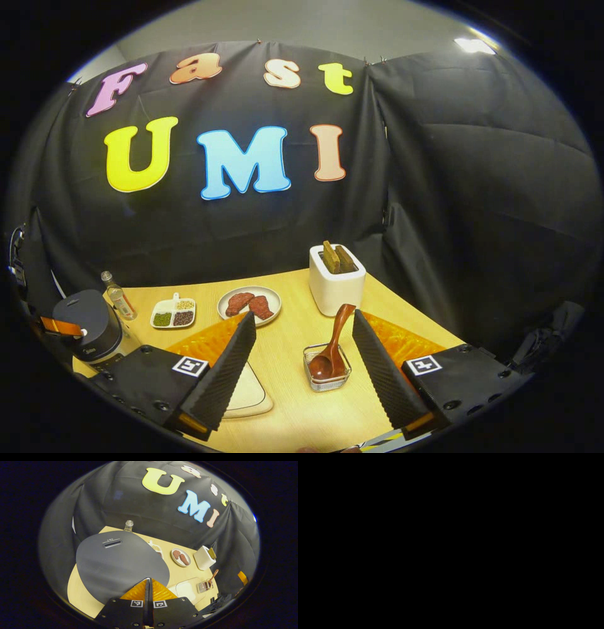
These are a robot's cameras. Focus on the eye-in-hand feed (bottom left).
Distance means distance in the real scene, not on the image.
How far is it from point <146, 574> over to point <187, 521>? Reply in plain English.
The real-world distance between point <146, 574> and point <187, 521> is approximately 72.4 cm.
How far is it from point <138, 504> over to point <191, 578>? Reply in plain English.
The real-world distance between point <138, 504> and point <191, 578> is approximately 78.7 cm.
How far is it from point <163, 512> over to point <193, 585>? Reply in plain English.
The real-world distance between point <163, 512> and point <193, 585> is approximately 71.0 cm.
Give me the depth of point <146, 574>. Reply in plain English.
The camera is separated from point <146, 574> by 16.1 cm.
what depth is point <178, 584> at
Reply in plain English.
In this image, the depth of point <178, 584> is roughly 39.4 cm.
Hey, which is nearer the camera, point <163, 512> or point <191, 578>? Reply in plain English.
Of point <163, 512> and point <191, 578>, nearest the camera position is point <191, 578>.
